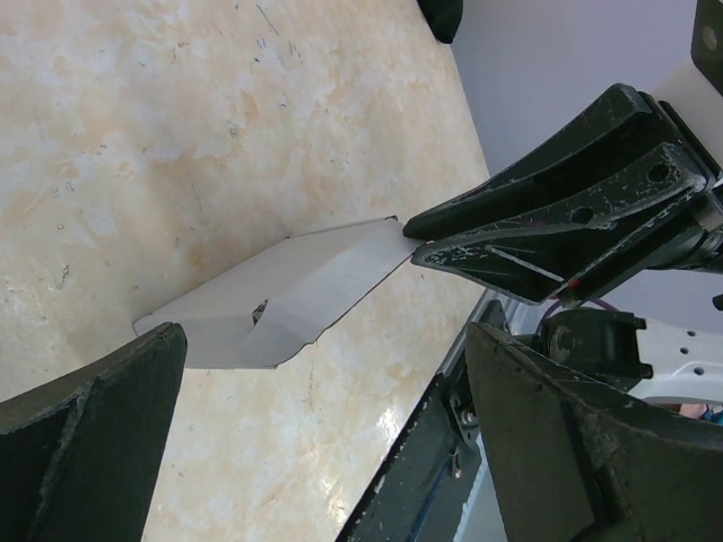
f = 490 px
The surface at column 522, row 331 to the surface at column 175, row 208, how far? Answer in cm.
53.9 centimetres.
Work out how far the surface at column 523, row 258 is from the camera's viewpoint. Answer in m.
0.255 metres.
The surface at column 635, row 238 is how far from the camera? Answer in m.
0.233 metres.
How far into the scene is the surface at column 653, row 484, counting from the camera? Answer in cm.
6.7 centimetres.
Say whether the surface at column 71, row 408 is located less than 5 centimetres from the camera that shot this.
No.
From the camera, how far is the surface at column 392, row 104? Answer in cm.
48.2 centimetres.
